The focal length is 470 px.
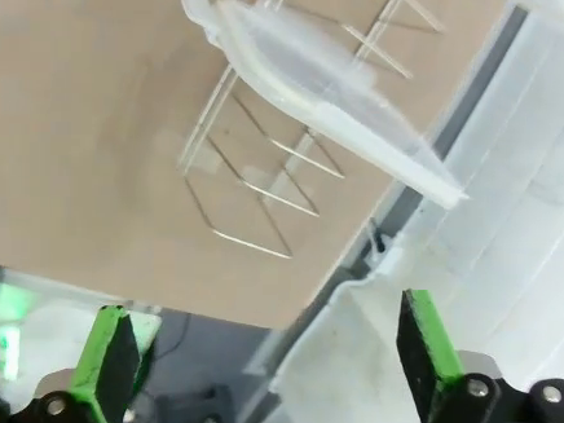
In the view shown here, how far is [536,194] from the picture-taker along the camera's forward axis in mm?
1298

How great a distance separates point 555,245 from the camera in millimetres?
1206

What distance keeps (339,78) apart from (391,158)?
0.160m

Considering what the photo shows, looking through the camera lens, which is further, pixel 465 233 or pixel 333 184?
pixel 465 233

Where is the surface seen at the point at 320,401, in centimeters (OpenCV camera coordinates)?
(14.7, 72.9, 170.0)

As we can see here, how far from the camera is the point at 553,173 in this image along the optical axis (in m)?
1.267

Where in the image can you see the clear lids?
(316, 100)

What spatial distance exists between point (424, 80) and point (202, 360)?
5.448ft

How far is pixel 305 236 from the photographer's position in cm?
45.9

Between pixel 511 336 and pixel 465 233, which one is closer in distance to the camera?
pixel 511 336

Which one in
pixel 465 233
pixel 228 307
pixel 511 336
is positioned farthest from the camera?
pixel 465 233

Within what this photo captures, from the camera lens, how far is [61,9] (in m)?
0.274

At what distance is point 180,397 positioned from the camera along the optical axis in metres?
1.888

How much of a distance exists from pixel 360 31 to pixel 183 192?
0.198m

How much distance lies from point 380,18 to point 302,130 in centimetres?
11.6

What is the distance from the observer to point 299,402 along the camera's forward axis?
1783mm

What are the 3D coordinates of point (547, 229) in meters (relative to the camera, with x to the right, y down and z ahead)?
(0.787, 0.056, 1.240)

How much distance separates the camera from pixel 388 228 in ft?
5.687
